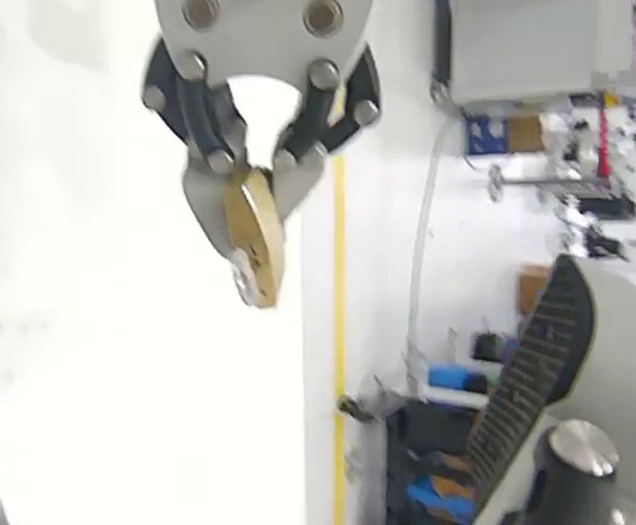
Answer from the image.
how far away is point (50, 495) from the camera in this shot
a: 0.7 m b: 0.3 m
b
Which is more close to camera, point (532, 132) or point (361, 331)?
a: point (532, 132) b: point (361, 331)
b
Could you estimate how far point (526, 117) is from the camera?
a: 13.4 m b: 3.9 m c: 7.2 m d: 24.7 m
b
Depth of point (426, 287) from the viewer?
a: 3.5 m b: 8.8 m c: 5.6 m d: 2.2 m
a
